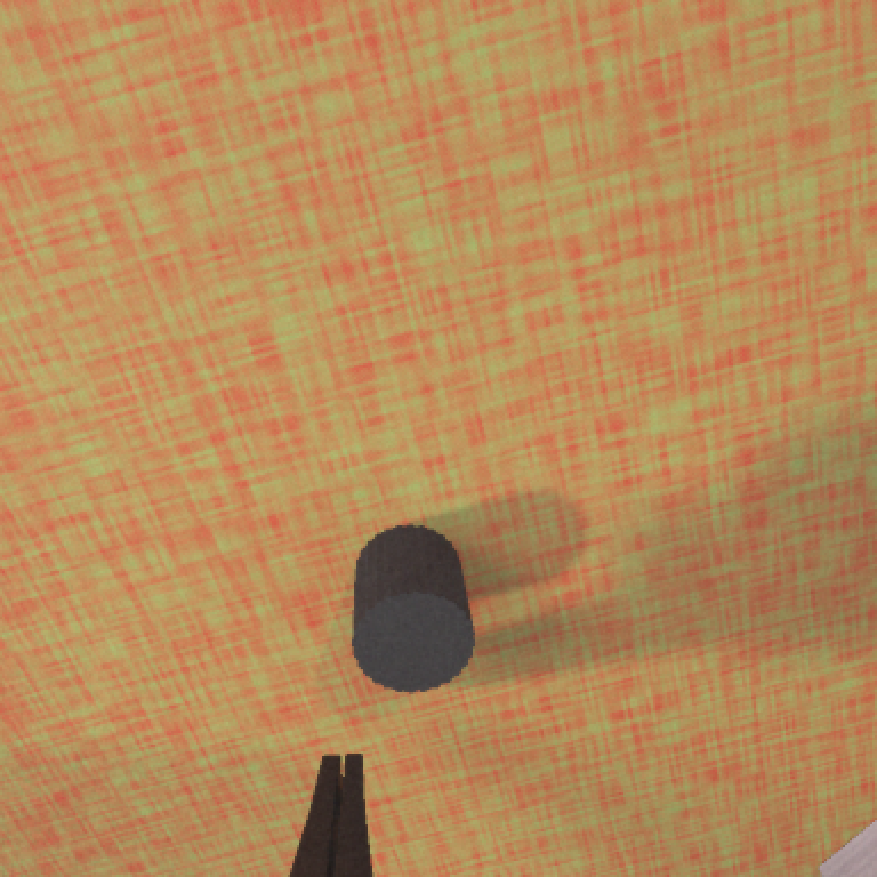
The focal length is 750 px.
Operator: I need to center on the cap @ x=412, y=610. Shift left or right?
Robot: right
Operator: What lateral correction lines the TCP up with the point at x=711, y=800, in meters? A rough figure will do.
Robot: 0.07 right
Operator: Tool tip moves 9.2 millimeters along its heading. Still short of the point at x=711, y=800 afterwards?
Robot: Yes
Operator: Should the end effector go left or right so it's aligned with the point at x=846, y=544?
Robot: right
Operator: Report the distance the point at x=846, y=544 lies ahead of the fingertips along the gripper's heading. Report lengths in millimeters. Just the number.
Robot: 21
